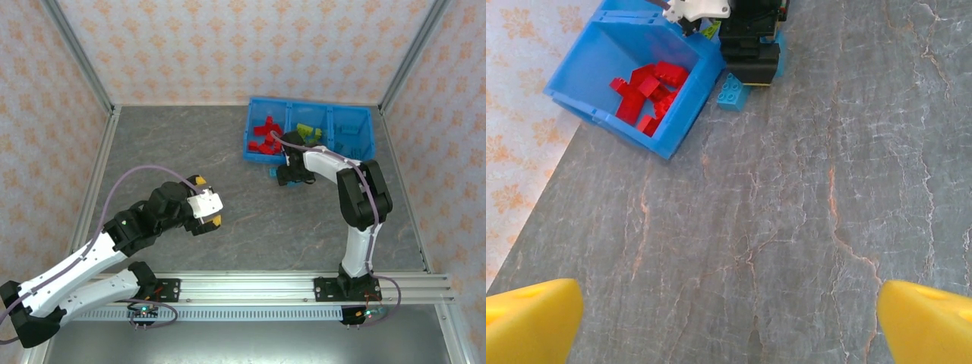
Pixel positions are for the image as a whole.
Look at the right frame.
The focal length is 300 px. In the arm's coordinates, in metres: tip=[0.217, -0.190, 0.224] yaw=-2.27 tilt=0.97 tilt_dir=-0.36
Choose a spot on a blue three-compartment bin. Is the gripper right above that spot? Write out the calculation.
Blue three-compartment bin: pixel (691, 106)
Where the gripper would land: (838, 312)
Gap right in the image ≈ -0.148 m
Gap up in the image ≈ 0.264 m
Image right, in the arm's axes = (cos(yaw), sin(yaw)) = (cos(-2.27), sin(-2.27)) = (-0.644, -0.765)
Image up, in the arm's axes = (-sin(yaw), cos(yaw)) = (0.765, -0.644)
Move = gap right · image right + gap up · image up = -0.148 · (-0.644, -0.765) + 0.264 · (0.765, -0.644) = (0.297, -0.057) m
Goal = tip + move = (0.217, -0.190) + (0.297, -0.057) = (0.514, -0.247) m
Distance to move = √(0.297² + (-0.057)²) = 0.302 m
Lined up (within 0.02 m)? 0.302 ≥ 0.02, so no
